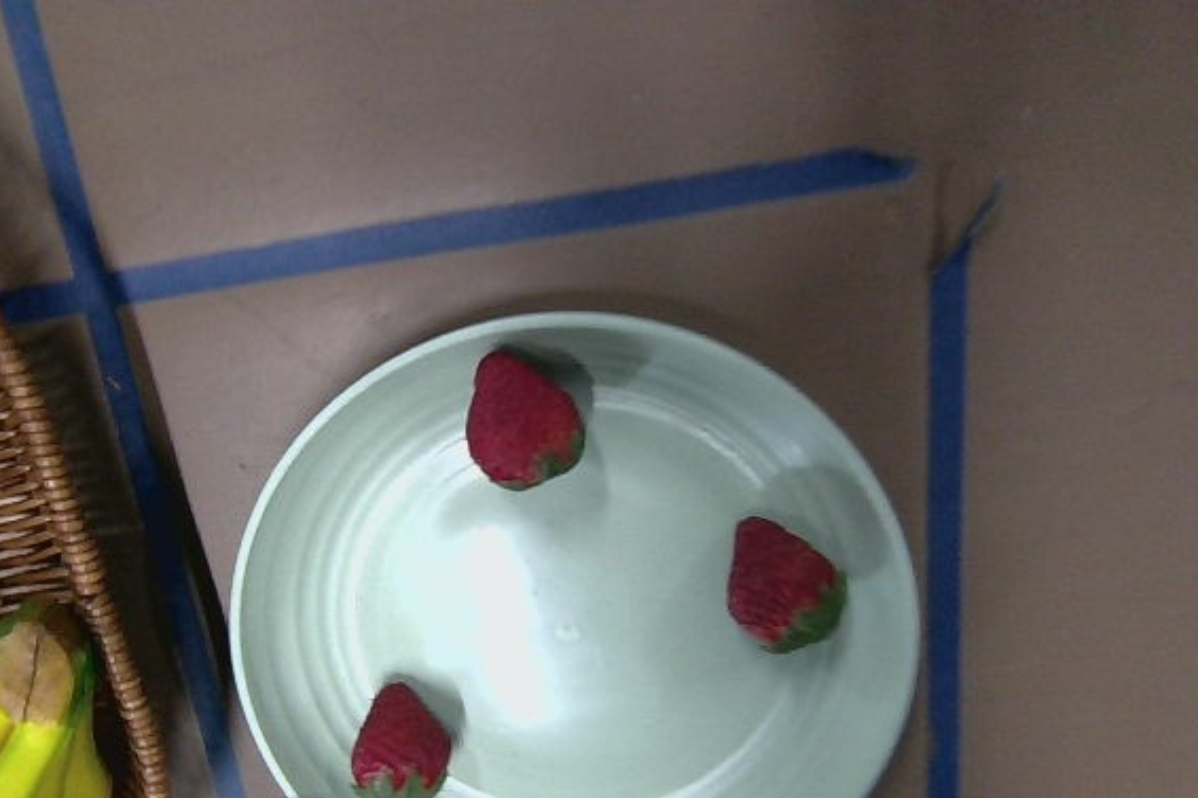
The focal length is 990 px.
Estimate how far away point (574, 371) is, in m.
0.270
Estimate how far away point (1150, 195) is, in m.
0.255
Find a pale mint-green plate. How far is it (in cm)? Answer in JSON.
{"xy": [650, 767], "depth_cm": 31.5}
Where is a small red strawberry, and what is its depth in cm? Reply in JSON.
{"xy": [401, 752], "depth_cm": 29.4}
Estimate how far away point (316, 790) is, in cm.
30.9
